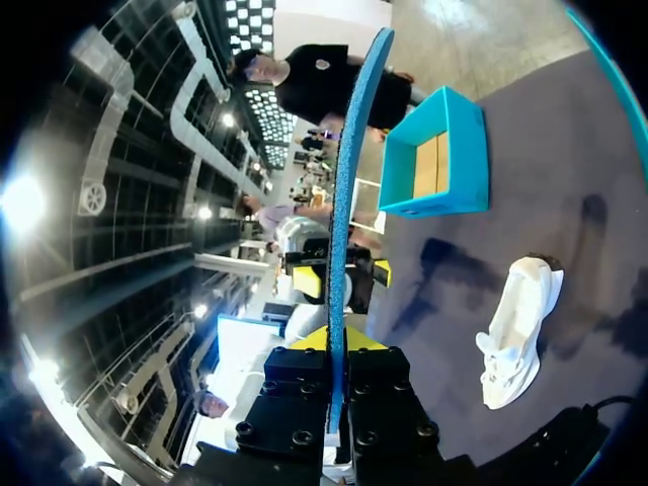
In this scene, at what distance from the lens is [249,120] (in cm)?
654.4

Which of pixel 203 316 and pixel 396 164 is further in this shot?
pixel 203 316

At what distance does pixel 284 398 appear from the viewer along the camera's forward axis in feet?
0.206

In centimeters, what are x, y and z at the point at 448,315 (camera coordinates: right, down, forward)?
(29.2, 17.7, 49.5)

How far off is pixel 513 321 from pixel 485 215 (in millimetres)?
253

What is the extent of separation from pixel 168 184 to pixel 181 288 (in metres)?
3.359

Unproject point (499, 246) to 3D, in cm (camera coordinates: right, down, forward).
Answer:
(34.8, -0.6, 36.4)

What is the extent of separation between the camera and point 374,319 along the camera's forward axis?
946 mm

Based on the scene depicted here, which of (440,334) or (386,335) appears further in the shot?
(386,335)

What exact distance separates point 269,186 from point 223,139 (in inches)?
101.89

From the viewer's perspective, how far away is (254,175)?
7114 millimetres

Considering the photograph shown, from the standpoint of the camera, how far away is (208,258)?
630.8cm

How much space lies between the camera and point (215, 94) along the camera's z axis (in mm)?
4661

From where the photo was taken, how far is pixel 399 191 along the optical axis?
0.729m

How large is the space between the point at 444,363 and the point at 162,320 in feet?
23.797

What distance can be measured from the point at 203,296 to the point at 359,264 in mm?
8157

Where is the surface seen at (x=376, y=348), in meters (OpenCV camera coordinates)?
(0.017, 0.045, 0.088)

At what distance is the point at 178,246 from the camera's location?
210.32 inches

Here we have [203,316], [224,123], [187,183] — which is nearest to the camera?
[187,183]

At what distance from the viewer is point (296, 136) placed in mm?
6802

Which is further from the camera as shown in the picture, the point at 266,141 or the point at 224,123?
the point at 266,141

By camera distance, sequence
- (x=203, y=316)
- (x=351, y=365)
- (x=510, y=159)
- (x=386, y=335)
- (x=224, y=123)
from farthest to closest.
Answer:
(x=203, y=316)
(x=224, y=123)
(x=386, y=335)
(x=510, y=159)
(x=351, y=365)
